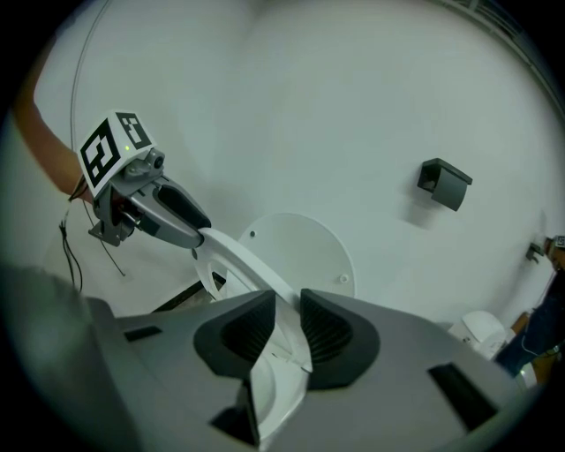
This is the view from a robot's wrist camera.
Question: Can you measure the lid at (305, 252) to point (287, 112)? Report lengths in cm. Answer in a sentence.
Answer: As the crow flies, the lid at (305, 252) to point (287, 112) is 58.6 centimetres.

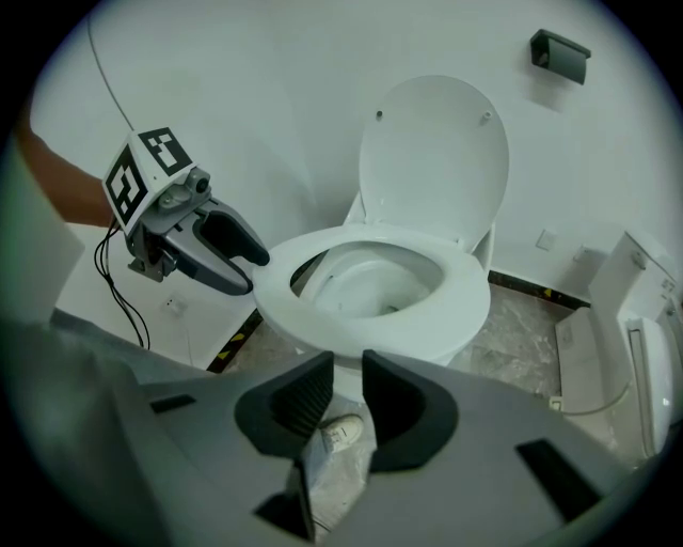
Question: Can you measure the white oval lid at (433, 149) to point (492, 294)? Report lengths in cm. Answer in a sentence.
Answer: As the crow flies, the white oval lid at (433, 149) to point (492, 294) is 83.7 centimetres.

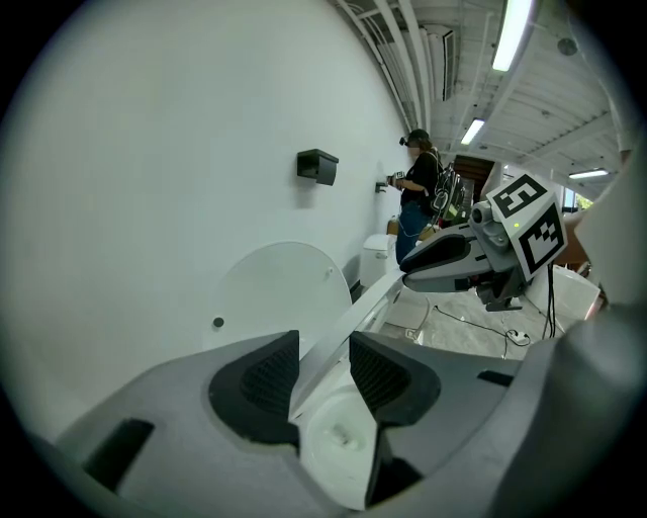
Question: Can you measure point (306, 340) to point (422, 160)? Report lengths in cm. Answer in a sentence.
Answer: As the crow flies, point (306, 340) to point (422, 160) is 147.8 centimetres.

